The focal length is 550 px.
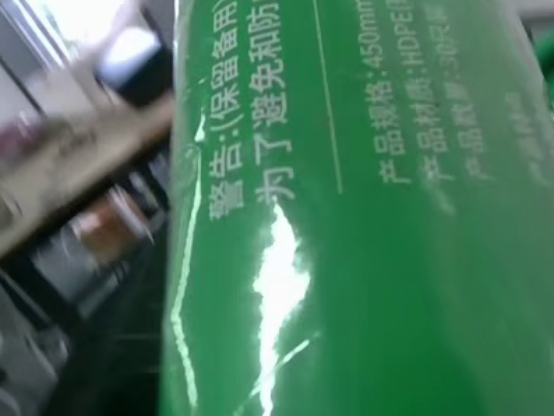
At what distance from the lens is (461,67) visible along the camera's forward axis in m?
0.061

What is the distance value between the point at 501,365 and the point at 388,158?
26 mm

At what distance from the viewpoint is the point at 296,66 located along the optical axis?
6.2 cm

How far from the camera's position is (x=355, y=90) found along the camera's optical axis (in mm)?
60

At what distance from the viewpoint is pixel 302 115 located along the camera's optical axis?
60mm

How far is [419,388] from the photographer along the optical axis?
0.059 meters

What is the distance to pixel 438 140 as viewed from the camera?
5.9cm

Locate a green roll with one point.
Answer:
(397, 198)

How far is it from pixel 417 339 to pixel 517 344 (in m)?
0.011

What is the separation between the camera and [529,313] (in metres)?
0.062

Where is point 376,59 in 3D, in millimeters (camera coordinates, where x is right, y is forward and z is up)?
(11, 61, 17)

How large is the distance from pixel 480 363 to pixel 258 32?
0.046 metres

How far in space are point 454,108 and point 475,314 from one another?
24 millimetres

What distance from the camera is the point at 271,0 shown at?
6.6cm

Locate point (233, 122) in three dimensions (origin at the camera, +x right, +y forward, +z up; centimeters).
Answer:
(-0.5, 6.2, 1.0)
